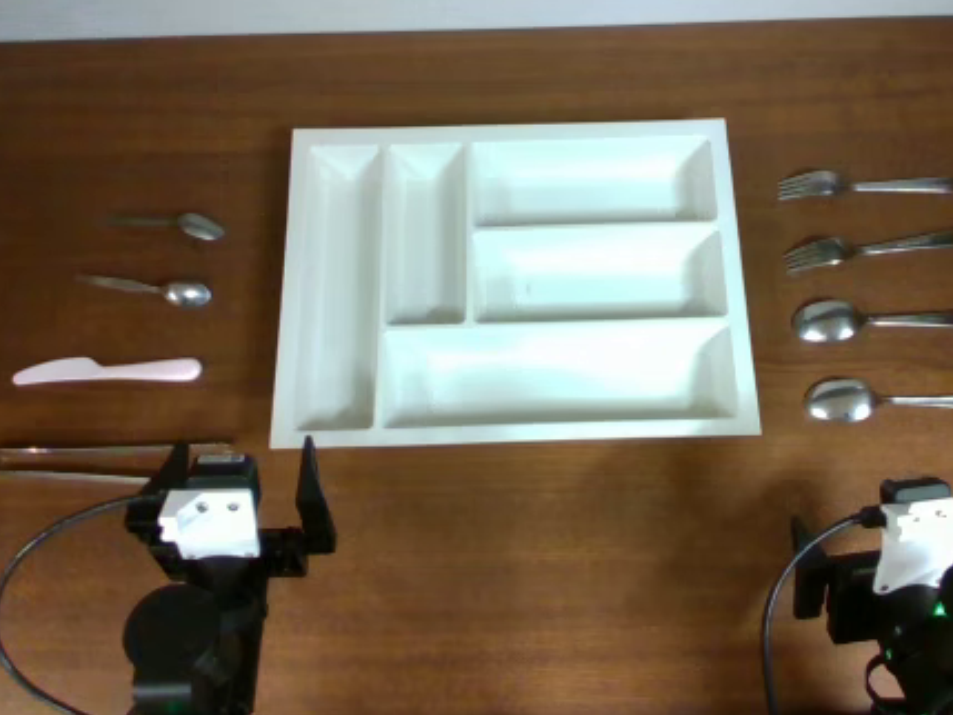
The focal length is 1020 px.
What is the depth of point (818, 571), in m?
0.744
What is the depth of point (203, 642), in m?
0.603
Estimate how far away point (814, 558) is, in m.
0.746
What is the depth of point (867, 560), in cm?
74.1
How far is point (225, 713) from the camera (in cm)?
62.8
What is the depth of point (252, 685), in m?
0.678
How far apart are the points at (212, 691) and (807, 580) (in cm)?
42.0
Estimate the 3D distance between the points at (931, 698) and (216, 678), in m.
0.456
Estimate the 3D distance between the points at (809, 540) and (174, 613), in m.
0.459
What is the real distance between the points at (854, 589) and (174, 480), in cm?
51.5
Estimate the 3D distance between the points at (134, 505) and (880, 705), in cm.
55.2
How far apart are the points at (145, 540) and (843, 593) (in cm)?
50.9
